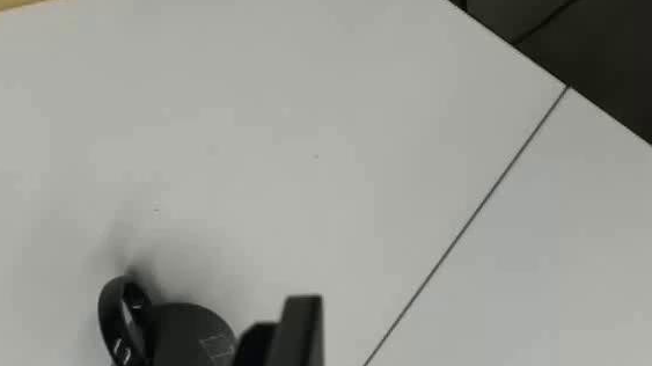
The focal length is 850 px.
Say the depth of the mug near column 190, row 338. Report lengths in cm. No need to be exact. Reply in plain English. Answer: 55 centimeters.
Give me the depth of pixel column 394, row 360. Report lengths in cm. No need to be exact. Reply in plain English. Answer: Close to 61 centimeters.
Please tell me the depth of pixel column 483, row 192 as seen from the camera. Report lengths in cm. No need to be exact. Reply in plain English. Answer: 57 centimeters.
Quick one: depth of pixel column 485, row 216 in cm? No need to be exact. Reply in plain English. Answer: I'd say 58 centimeters.
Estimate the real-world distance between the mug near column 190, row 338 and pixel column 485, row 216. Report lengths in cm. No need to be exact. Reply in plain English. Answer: I'd say 21 centimeters.
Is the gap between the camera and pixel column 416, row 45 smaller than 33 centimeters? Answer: nope
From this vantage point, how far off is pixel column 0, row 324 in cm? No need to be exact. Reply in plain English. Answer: The camera is 57 centimeters from pixel column 0, row 324.
